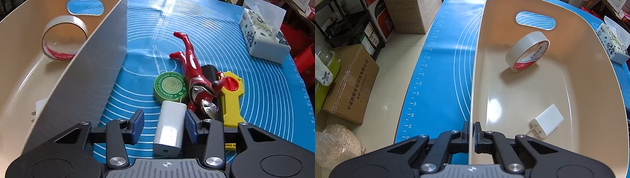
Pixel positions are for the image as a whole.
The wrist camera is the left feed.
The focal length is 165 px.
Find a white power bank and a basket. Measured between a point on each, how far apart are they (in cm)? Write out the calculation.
White power bank: at (170, 127), depth ≈ 15.4 cm
Basket: at (97, 62), depth ≈ 14.8 cm
Gap in the image plane ≈ 9.4 cm
Depth gap = 15.4 - 14.8 = 0.6 cm
Straight-line distance = √(gap in the image plane² + depth gap²) = √(9.4² + 0.6²) = 9.4 cm
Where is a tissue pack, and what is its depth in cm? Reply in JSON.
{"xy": [263, 37], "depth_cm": 27.1}
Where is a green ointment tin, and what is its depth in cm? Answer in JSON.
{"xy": [171, 87], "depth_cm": 21.7}
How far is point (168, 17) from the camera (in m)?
0.369
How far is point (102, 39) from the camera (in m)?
0.143
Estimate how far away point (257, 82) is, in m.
0.260
